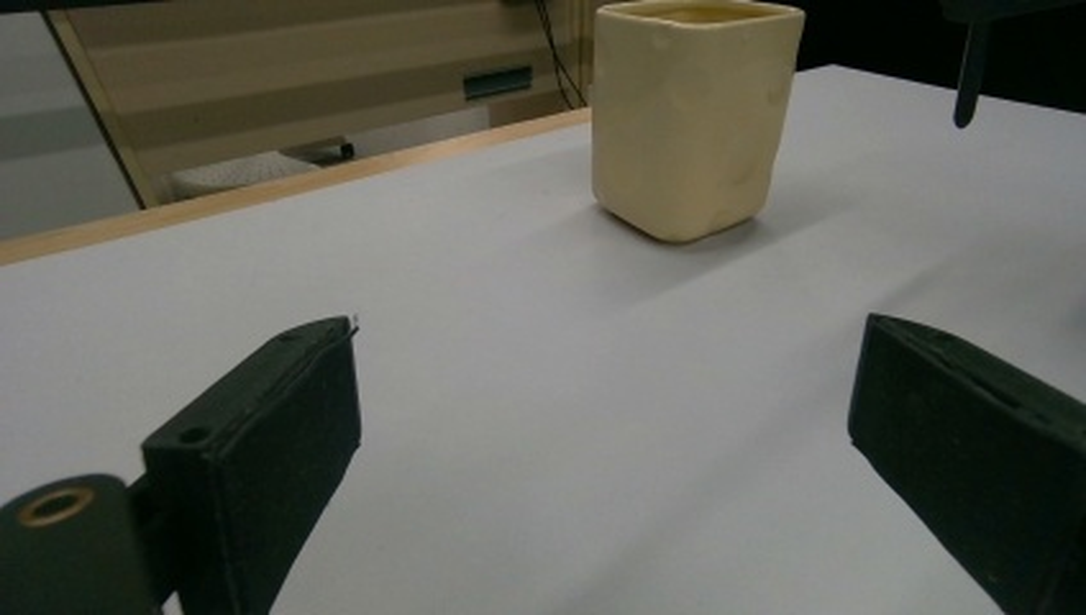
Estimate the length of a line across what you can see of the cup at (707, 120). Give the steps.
Real size ≈ 9.7 cm
Endpoints: (593, 113), (783, 126)
Size in the image = √((783 − 593)² + (126 − 113)²) = 190 px
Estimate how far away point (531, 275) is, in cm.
28.4
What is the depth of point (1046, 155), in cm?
39.6
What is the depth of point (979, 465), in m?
0.07
